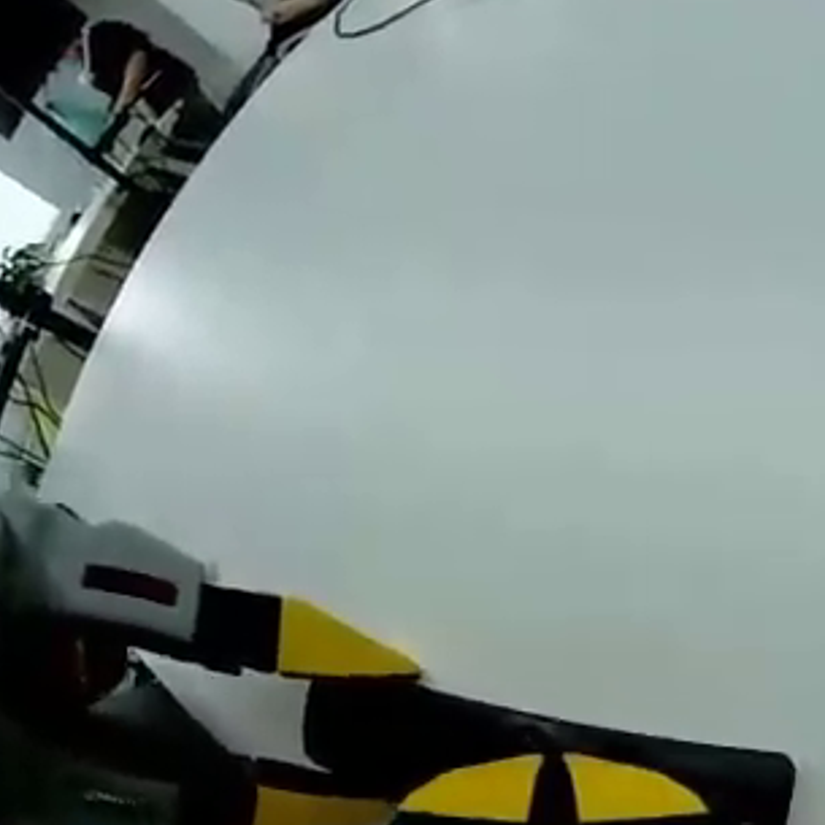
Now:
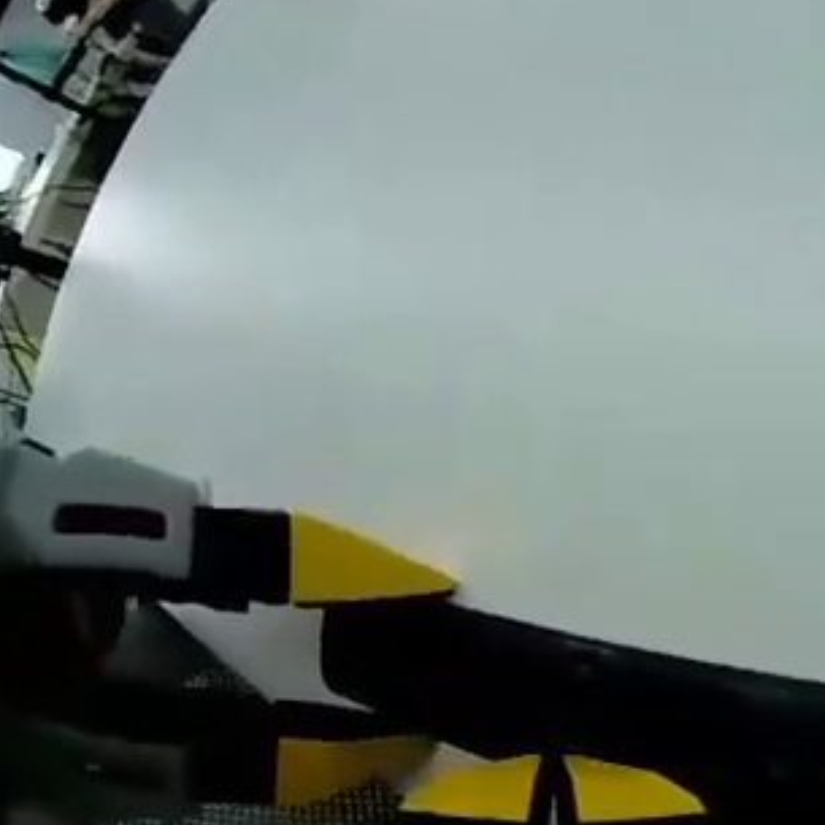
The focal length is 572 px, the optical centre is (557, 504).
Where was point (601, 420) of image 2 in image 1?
[557, 520]
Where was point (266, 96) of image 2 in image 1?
[289, 201]
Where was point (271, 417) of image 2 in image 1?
[273, 505]
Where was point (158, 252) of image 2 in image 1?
[181, 339]
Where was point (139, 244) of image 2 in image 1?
[164, 328]
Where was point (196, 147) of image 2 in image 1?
[223, 242]
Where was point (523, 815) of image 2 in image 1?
on the gripper
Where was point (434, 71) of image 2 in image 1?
[436, 194]
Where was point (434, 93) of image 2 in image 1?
[434, 215]
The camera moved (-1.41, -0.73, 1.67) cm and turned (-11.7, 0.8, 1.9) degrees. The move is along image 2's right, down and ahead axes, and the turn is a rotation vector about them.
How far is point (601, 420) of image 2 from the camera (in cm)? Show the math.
Match in image 1: (557, 520)
Lens distortion: small
Corrected for the turn = (557, 520) rotated by (11.7, -0.8, -1.9) degrees = (548, 402)
Parallax in x = 548 - 601 = -53 px
Pixels from centre = 548 - 557 = -9 px
Depth = (focal length * move right - pixels from centre * move ahead) / parallax = (572 * (-1.41) - (-9) * 1.67) / (-53) = (-806.52 - (-15.03)) / (-53) = -791.49 / (-53) = 14.9 cm
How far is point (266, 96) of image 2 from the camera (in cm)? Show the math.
Match in image 1: (289, 201)
Lens distortion: too large to triangulate
Depth by eye ≈ 26.4 cm
